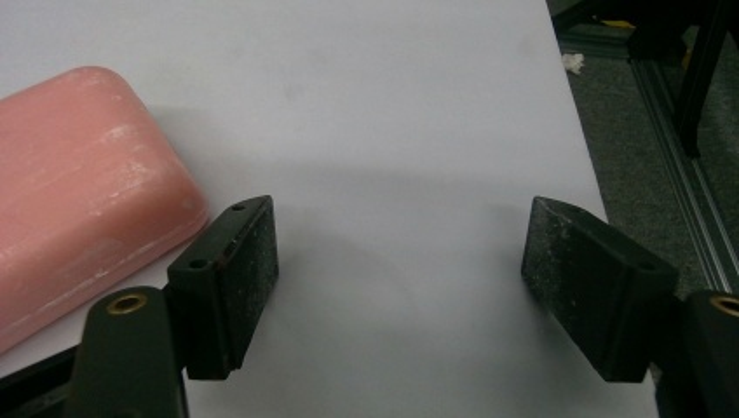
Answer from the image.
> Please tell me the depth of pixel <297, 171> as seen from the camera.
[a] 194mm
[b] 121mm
b
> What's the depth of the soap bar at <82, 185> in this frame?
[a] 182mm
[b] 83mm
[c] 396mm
b
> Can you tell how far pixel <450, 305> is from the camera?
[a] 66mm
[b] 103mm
b
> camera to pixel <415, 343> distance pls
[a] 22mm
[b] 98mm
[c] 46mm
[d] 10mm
b
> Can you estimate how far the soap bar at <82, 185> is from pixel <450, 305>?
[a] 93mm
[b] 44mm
a
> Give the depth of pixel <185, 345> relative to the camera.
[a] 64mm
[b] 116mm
a
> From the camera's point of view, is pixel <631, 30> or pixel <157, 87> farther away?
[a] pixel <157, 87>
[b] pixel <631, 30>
b
